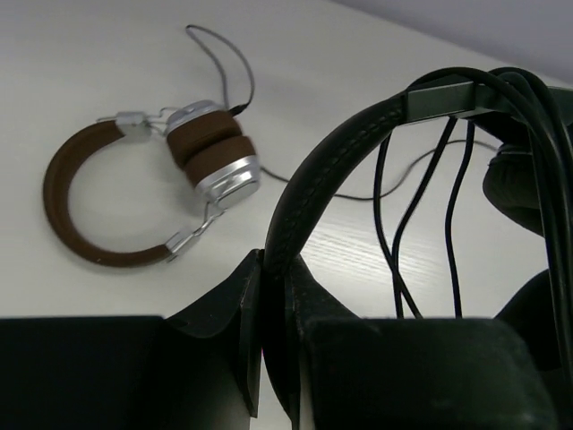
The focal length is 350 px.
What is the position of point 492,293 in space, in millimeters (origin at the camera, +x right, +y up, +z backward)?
(242, -87, -413)

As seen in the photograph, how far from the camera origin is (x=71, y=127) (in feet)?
1.202

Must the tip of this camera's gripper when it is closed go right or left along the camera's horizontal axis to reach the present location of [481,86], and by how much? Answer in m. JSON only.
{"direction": "right", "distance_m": 0.067}

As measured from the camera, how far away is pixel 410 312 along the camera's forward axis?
1.279 feet

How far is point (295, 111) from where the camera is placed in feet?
1.372

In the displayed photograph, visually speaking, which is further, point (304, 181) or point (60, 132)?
point (60, 132)

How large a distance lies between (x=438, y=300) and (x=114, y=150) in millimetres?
393

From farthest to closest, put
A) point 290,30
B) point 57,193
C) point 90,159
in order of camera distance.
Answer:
1. point 290,30
2. point 90,159
3. point 57,193

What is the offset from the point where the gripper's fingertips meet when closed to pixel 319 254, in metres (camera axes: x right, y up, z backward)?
(0.039, -0.022, -0.236)

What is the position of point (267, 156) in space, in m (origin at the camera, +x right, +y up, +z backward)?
(-0.025, 0.072, -0.399)

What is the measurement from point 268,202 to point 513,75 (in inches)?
11.55

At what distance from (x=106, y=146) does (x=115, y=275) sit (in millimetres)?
136

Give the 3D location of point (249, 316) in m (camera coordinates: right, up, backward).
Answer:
(-0.009, -0.022, -0.080)

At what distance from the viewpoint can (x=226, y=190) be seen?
12.66 inches

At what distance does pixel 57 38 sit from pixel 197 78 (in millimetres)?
156

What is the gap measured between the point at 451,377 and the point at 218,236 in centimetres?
35.1

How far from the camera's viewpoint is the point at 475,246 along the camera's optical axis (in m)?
0.423

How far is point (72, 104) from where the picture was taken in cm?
37.2

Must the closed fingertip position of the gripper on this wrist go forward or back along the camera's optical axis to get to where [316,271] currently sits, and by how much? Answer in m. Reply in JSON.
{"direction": "forward", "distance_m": 0.231}

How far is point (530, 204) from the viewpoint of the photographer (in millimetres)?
129

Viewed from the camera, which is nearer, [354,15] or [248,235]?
[248,235]

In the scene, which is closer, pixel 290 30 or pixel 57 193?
pixel 57 193

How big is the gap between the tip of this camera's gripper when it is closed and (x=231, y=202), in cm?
20.7

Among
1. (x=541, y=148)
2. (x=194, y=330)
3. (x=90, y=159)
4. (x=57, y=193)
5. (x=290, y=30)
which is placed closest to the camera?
(x=194, y=330)

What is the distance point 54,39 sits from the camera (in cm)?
38.4

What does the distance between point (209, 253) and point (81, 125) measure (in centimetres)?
19.3

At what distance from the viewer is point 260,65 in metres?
0.423
